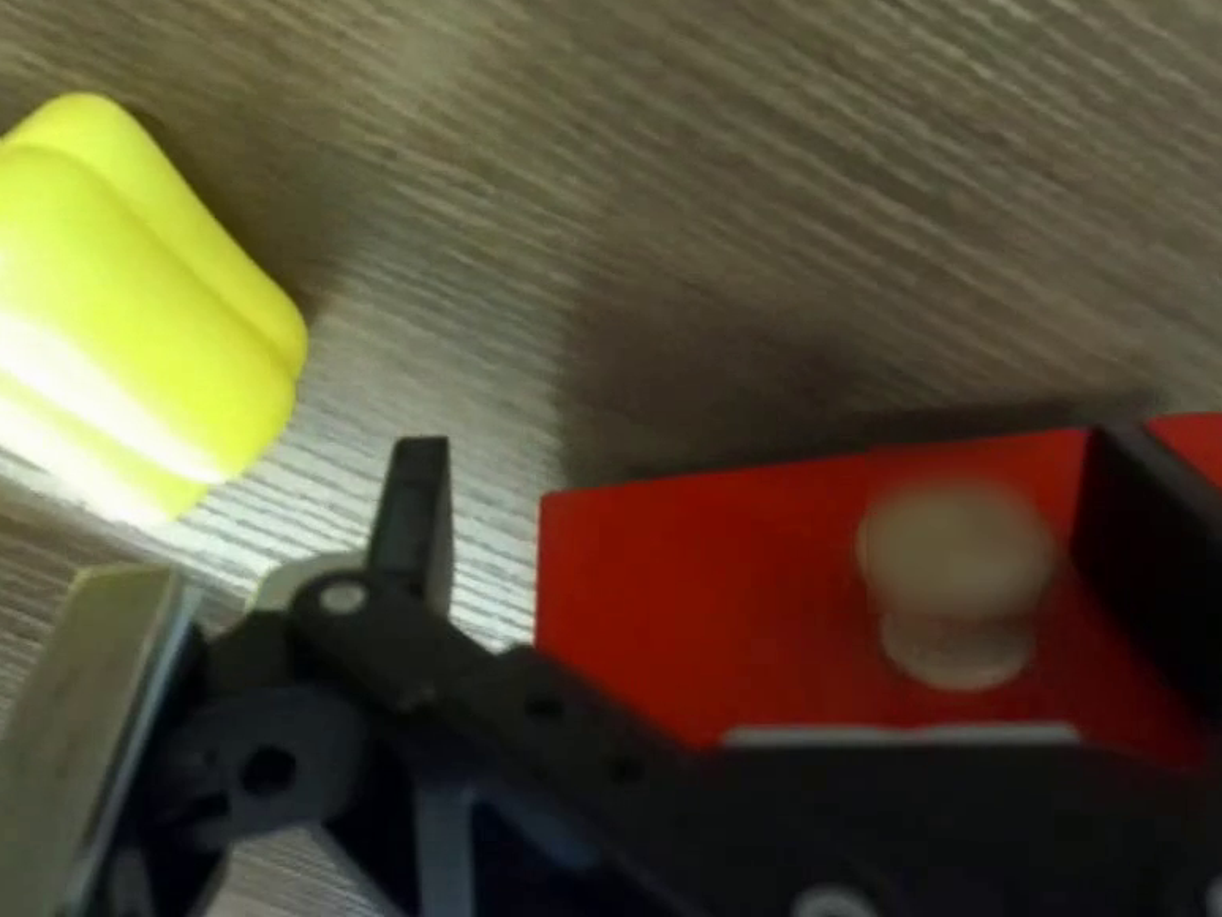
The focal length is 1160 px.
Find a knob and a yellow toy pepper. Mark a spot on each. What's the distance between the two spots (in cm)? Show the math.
Knob: pixel (961, 577), depth ≈ 15.4 cm
Yellow toy pepper: pixel (84, 301), depth ≈ 15.8 cm
Difference across the image ≈ 12.4 cm
Depth difference = 15.8 - 15.4 = 0.4 cm
Total distance = sqrt(difference across the image^2 + depth difference^2) = sqrt(12.4^2 + 0.4^2) = 12.4 cm
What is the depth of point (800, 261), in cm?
19.4
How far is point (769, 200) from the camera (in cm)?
19.0
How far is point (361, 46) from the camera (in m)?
0.18
